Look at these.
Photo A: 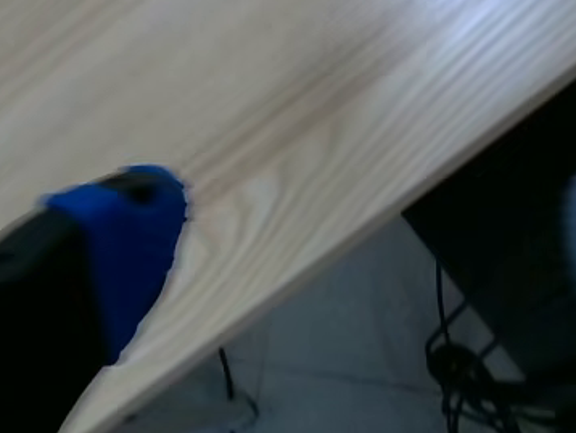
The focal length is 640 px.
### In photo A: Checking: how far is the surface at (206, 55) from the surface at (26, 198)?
8.6 centimeters

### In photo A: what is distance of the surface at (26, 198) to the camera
24.2 centimeters

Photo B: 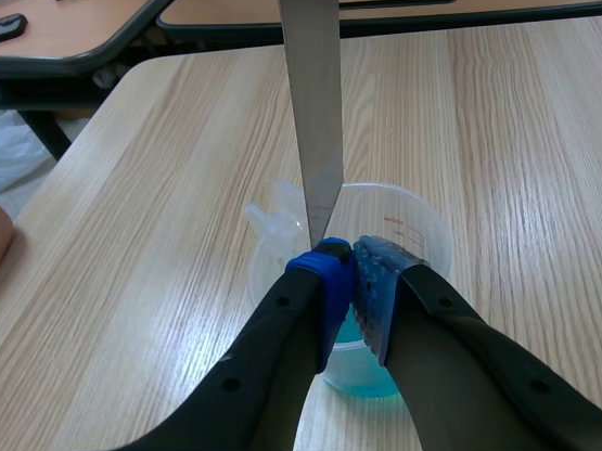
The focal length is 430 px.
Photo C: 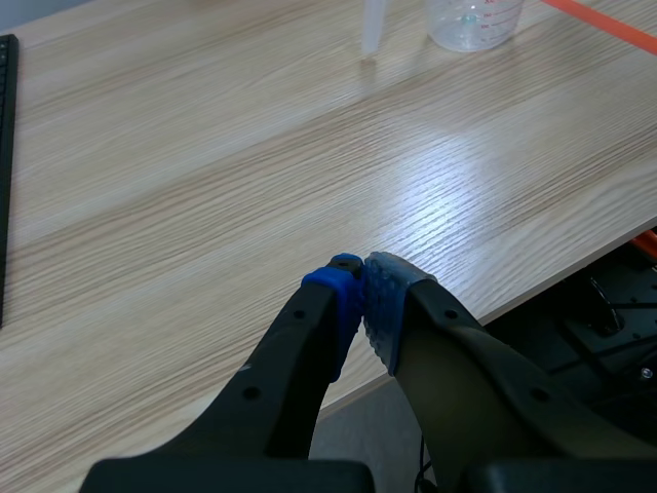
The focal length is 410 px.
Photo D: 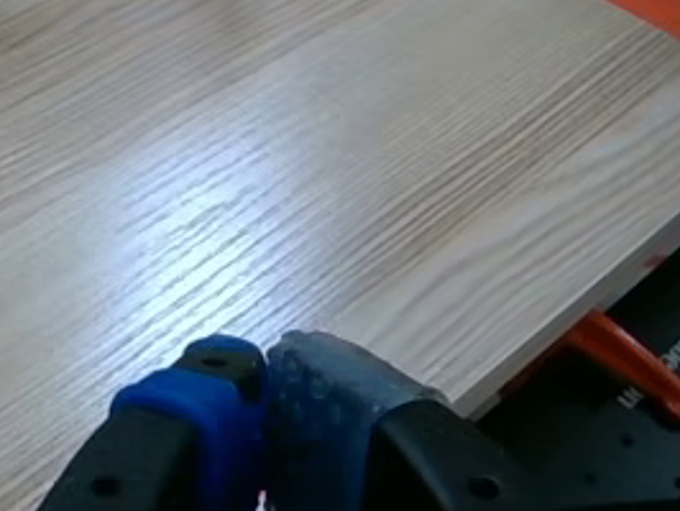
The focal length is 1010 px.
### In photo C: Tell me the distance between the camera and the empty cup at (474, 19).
31.6 centimeters

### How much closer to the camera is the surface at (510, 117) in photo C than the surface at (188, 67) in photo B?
26.1 centimeters

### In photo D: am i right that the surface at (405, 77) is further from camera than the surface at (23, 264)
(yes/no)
yes

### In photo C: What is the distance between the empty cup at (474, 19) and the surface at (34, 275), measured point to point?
37.7 centimeters

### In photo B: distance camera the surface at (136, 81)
55.9 centimeters

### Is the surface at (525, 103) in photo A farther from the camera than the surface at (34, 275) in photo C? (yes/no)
no

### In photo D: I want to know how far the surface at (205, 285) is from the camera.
27.2 centimeters

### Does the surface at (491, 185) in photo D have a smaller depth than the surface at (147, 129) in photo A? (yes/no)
no

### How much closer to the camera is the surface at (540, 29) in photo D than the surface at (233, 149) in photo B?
7.2 centimeters

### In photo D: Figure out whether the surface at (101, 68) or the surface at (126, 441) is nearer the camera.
the surface at (126, 441)

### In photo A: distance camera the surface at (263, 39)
22.6 centimeters

